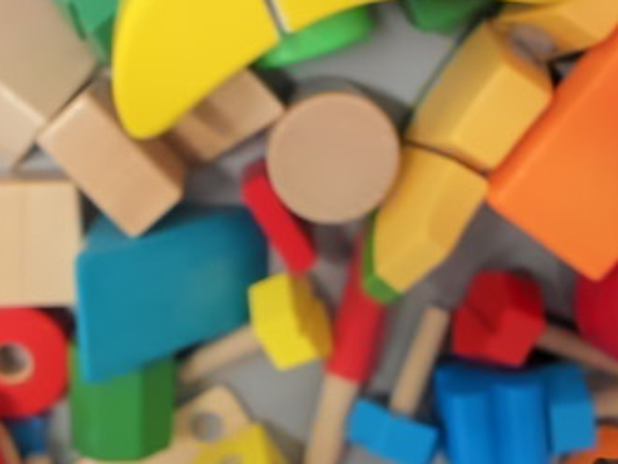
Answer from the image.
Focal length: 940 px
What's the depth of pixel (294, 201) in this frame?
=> 305 mm.
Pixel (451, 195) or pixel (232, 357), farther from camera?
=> Pixel (232, 357).
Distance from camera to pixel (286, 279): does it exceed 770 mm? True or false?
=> False.
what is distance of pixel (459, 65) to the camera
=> 322 mm.
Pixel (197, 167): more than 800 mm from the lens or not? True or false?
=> False.
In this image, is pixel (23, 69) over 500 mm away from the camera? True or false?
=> False.
